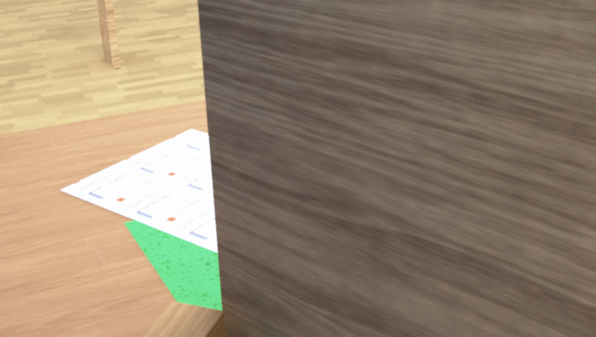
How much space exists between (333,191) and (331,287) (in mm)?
74

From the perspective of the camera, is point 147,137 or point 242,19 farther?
point 147,137

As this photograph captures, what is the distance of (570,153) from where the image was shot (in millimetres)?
423

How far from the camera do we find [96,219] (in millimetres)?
903

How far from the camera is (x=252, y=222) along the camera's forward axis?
624 mm

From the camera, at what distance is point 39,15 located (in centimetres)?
446.2

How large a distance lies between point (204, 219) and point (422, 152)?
1.453 feet

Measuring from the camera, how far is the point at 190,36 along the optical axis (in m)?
4.044

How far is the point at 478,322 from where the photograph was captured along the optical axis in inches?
19.77

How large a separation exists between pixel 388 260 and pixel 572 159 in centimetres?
15.2

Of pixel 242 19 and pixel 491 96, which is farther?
pixel 242 19

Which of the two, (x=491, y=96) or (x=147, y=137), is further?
(x=147, y=137)

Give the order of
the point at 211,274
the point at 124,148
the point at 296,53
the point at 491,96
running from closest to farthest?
the point at 491,96
the point at 296,53
the point at 211,274
the point at 124,148

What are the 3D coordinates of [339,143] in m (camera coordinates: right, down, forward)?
(0.026, -0.015, 0.534)

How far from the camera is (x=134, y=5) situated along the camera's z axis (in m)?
4.601

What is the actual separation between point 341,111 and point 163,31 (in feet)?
12.206

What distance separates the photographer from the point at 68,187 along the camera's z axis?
3.185 feet

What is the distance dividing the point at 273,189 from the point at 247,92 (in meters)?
0.069

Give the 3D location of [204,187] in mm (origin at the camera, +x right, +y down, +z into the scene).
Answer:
(-104, 21, 961)

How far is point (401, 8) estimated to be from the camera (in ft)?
1.527

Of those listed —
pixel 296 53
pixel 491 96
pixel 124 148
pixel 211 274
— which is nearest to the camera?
pixel 491 96

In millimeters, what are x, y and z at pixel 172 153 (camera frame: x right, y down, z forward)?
(-152, -18, 1048)

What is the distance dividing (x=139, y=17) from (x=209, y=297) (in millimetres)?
3779
